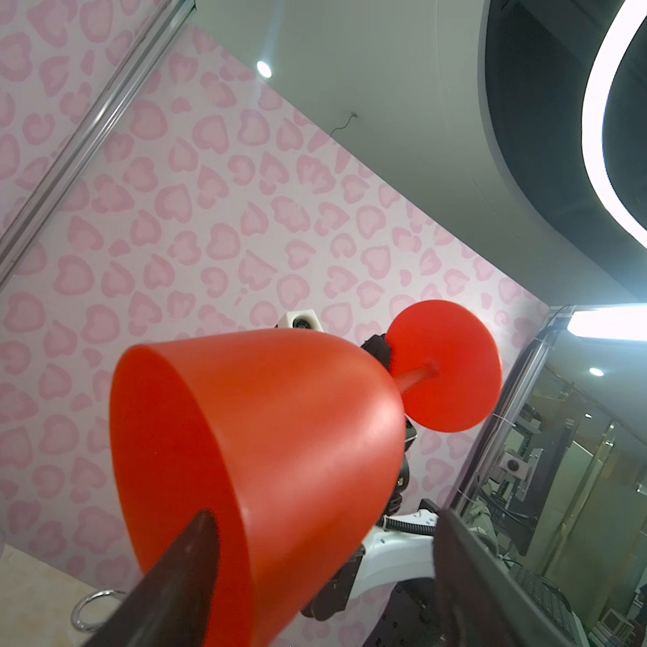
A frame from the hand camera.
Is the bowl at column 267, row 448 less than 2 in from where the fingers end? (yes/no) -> yes
